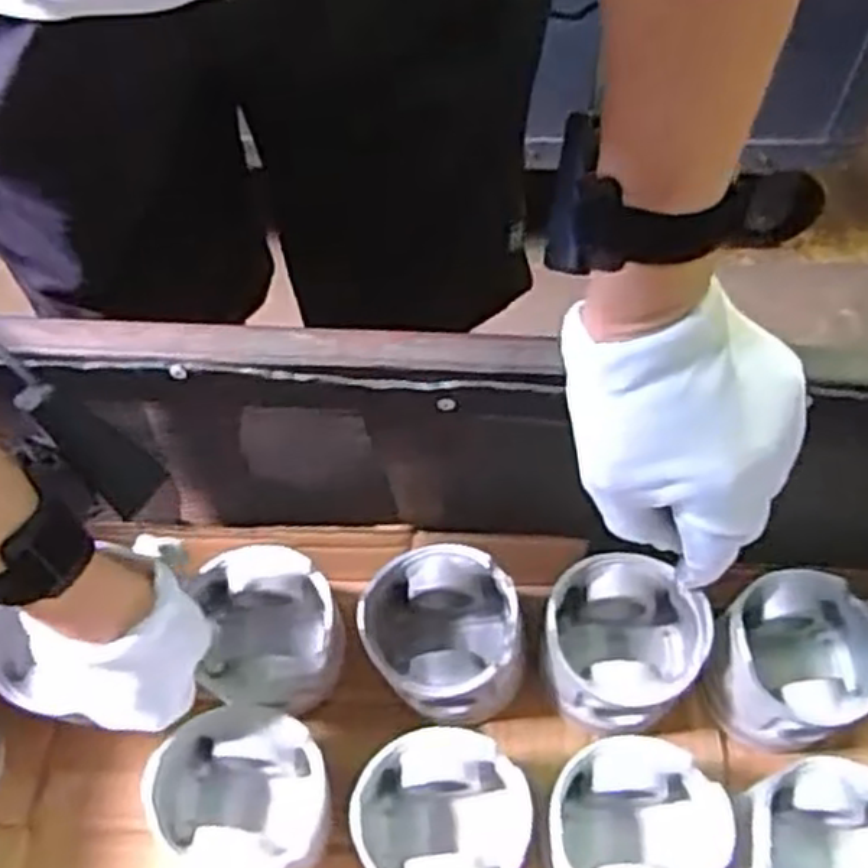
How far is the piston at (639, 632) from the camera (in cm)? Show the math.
Edge pixels: (627, 551), (627, 732)
Actual size ≈ 11.1 cm
Size in the image = 732 - 551 = 181 px
Focal length ≈ 990 px
Distance = focal length × actual size / size in the image = 990 × 11.1 / 181 = 60.7 cm
